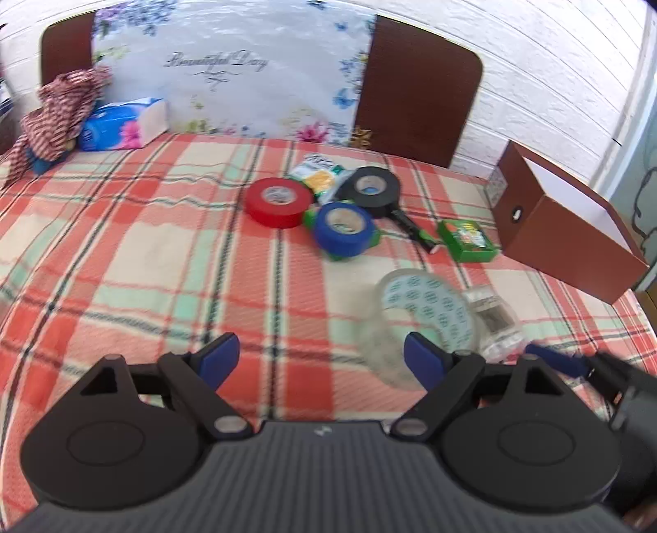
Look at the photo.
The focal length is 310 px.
[request] For my lab report, what is the width of the red tape roll? Roughly is fine.
[reply] roughly 7 cm
[request] Which is closer to the camera if you compare the tissue pack and the brown box at (555,226)?
[reply] the brown box
[request] What's the range from the camera to the checked cloth at (135,254)? Roughly is fine.
[reply] roughly 25 cm
